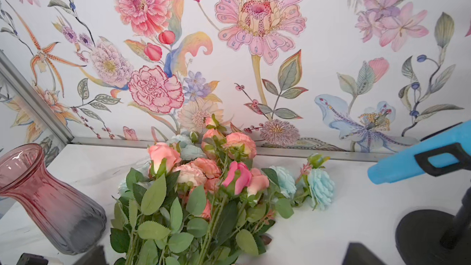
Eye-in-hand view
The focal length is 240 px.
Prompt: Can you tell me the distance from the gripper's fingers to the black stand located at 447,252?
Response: 16.3 inches in a straight line.

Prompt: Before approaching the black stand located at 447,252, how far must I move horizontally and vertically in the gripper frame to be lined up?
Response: Move 12.3 inches to the right and 8.3 inches down.

